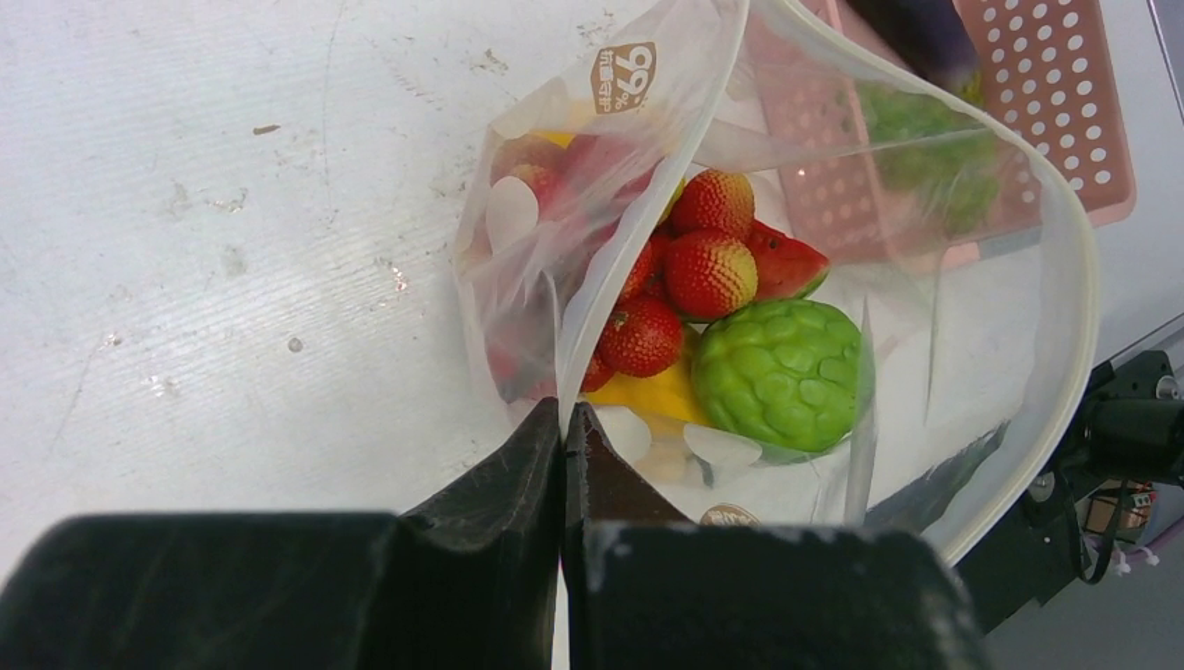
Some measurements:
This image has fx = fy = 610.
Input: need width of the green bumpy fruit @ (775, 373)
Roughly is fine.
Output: 7 centimeters
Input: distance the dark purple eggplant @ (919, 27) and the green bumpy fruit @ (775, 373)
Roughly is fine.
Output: 31 centimeters
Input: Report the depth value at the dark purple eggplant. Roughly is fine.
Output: 40 centimeters
